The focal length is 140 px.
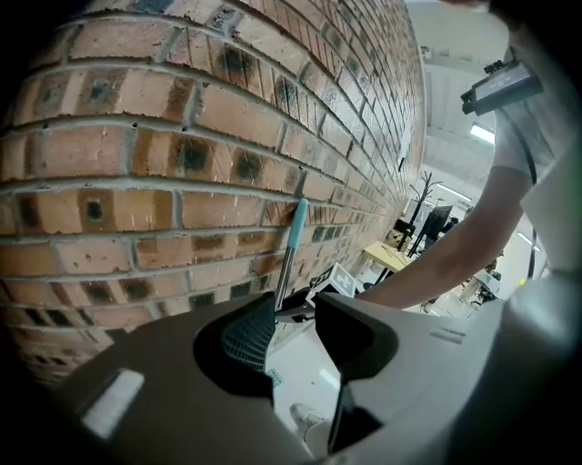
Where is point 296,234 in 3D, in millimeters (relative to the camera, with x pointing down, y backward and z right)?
(11, -273, 9)

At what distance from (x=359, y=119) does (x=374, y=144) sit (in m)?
0.148

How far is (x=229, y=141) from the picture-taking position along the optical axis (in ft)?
0.458

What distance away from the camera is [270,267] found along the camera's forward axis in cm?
30.9

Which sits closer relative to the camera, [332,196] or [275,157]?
[275,157]

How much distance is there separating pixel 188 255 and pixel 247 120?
0.200 m

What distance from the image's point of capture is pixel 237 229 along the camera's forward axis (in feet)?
0.679

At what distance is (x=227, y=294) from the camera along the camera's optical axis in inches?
10.04

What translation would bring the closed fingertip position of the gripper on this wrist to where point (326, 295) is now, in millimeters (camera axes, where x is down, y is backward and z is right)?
(-7, 21, 16)

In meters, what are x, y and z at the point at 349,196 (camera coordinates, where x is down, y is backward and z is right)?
(-0.105, -0.414, 0.183)

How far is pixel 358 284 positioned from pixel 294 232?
6.650ft

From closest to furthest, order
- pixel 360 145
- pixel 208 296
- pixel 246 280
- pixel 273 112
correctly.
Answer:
pixel 273 112 < pixel 208 296 < pixel 246 280 < pixel 360 145

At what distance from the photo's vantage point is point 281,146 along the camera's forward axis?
0.616ft

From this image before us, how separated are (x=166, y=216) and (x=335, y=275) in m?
0.281

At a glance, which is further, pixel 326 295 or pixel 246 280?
pixel 246 280

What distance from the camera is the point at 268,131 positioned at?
163 mm

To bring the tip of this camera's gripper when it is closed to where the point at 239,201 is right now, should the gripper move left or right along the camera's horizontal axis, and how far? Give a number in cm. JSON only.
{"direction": "left", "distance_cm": 8.4}

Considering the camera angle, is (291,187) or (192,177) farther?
(291,187)

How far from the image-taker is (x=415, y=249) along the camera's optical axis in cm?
234.9

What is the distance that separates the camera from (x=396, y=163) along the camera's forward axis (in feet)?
2.166

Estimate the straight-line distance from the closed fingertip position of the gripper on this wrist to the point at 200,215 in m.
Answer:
0.154

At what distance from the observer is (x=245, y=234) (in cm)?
22.1

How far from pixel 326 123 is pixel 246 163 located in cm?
17.4

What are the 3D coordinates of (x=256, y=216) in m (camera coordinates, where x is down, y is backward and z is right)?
(-0.021, -0.221, -0.059)

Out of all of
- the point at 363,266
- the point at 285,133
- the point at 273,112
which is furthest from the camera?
the point at 363,266

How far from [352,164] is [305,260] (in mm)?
308

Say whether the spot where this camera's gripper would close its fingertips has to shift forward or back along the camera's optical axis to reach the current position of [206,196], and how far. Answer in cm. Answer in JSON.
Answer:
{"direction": "forward", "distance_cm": 4.4}
